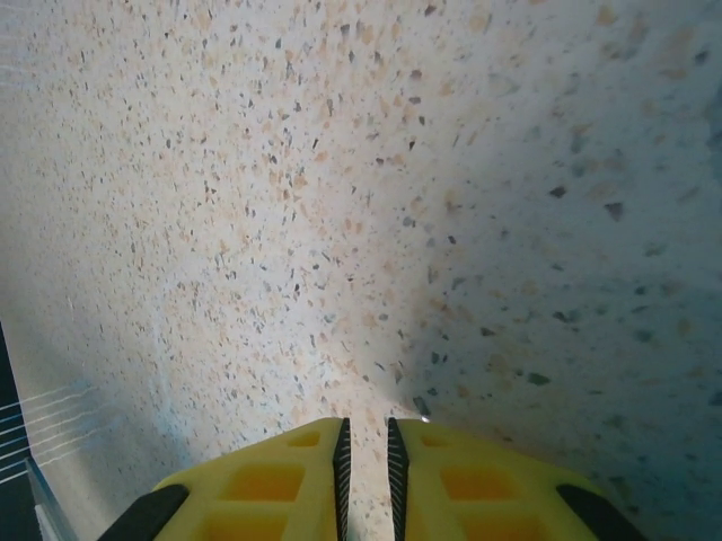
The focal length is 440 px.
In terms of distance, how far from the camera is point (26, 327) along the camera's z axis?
0.418 m

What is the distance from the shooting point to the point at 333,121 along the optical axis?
0.315ft

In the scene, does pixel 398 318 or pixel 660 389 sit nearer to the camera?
pixel 660 389

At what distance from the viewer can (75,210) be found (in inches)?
9.39

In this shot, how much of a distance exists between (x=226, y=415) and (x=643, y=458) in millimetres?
135

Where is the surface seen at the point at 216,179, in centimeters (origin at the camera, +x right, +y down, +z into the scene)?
(-4.4, -2.9, 13.3)

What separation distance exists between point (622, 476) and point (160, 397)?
0.638 ft

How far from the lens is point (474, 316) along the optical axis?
0.082m

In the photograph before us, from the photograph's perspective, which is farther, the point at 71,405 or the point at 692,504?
the point at 71,405

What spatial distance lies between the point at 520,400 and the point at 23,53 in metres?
0.307

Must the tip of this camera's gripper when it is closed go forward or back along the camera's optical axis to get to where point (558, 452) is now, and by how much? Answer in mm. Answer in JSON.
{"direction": "back", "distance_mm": 17}

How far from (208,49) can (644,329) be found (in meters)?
0.125

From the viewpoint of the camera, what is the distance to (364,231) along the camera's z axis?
96mm

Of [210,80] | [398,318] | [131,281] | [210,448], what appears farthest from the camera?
[131,281]

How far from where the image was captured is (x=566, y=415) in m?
0.074

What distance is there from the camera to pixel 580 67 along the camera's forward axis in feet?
0.203

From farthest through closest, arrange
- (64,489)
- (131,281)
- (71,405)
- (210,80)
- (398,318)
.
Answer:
(64,489) → (71,405) → (131,281) → (210,80) → (398,318)

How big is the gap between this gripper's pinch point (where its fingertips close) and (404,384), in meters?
0.014

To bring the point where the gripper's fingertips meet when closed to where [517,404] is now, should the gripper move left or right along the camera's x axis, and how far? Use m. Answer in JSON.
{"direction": "right", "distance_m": 0.027}

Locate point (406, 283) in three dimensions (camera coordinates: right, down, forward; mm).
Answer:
(9, 2, 92)

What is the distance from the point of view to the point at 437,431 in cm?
8.1

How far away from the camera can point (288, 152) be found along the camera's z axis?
108 millimetres

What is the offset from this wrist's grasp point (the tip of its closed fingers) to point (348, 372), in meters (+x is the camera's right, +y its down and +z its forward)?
(-0.005, -0.010, 0.017)

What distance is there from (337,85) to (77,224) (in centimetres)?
21.3

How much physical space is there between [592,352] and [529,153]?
3.3cm

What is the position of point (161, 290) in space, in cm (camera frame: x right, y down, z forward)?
(-8.2, 0.6, 17.9)

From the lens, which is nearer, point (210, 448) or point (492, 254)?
point (492, 254)
